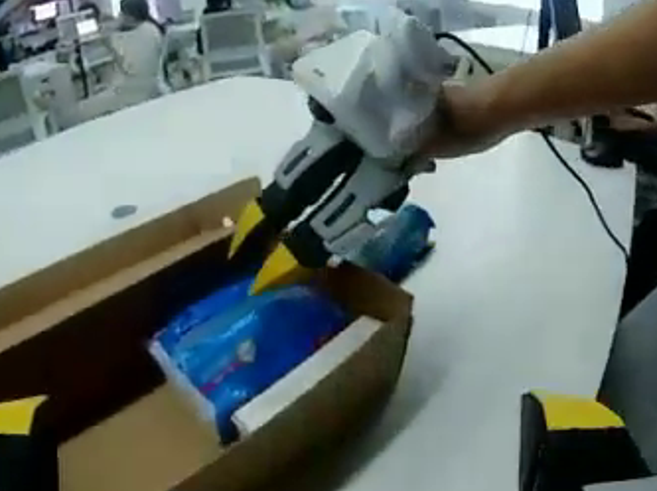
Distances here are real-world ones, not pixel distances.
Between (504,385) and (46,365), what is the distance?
348mm

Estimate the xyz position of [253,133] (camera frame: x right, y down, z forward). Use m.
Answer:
(-0.143, -0.217, 0.779)

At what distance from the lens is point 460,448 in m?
0.264

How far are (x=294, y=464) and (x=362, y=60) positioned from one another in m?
0.244

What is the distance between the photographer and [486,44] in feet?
6.329

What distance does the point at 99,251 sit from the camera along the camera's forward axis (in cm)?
39.5

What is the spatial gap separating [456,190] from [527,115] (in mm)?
332

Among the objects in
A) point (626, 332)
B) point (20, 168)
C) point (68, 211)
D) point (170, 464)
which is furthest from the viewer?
point (20, 168)

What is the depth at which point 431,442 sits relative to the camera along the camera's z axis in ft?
0.887

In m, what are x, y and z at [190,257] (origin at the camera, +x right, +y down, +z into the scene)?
(-0.106, 0.010, 0.310)

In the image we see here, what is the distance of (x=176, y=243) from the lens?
0.453m

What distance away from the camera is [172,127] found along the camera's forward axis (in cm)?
84.2

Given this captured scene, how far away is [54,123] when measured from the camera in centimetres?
238.3

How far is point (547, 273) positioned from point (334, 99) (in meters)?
0.339

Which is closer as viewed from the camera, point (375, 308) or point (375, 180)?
point (375, 180)

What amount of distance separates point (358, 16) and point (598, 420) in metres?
4.920

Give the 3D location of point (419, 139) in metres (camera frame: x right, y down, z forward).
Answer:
(0.055, -0.063, 0.242)

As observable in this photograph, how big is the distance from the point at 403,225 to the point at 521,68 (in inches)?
7.97

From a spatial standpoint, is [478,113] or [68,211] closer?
[478,113]

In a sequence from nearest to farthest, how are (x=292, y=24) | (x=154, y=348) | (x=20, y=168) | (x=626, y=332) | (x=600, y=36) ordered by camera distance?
1. (x=600, y=36)
2. (x=154, y=348)
3. (x=626, y=332)
4. (x=20, y=168)
5. (x=292, y=24)

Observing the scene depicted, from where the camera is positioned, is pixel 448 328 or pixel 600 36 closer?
pixel 600 36

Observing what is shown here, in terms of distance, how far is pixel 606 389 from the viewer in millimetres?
294

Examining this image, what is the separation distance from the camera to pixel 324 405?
9.15 inches
